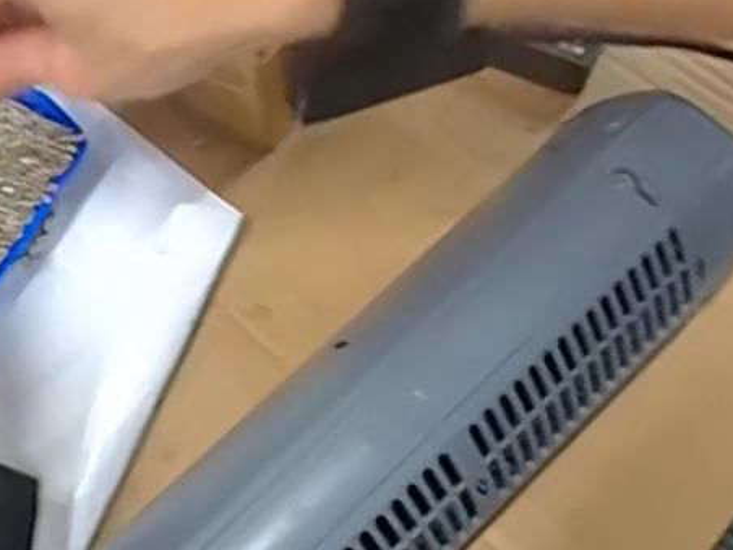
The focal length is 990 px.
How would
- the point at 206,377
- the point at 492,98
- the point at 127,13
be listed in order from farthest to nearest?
the point at 492,98 → the point at 206,377 → the point at 127,13

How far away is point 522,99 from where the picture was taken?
45.9 centimetres

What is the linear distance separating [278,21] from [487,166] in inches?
7.36

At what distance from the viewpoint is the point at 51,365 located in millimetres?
409

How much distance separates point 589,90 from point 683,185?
0.336 feet

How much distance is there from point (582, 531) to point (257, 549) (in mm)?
142

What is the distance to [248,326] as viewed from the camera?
42.1 cm

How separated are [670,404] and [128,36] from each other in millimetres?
257

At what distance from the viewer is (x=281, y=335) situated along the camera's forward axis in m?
0.422

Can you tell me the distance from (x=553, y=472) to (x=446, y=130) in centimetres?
15.7

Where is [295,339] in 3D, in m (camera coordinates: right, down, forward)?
(-0.031, 0.027, 0.422)

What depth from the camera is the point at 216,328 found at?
0.419 m

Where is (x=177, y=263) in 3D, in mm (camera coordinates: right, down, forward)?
(-80, -5, 411)

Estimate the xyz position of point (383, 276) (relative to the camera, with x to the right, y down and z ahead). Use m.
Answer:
(0.006, 0.000, 0.432)

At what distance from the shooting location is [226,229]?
16.48 inches

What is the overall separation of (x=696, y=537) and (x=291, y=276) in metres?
0.185

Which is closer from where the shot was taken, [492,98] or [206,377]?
[206,377]

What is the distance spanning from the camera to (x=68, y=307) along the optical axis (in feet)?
1.371

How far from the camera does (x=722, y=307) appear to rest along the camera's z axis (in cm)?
42.8

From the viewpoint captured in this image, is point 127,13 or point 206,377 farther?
point 206,377

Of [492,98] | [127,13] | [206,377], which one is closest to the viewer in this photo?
[127,13]

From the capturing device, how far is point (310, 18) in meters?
0.284
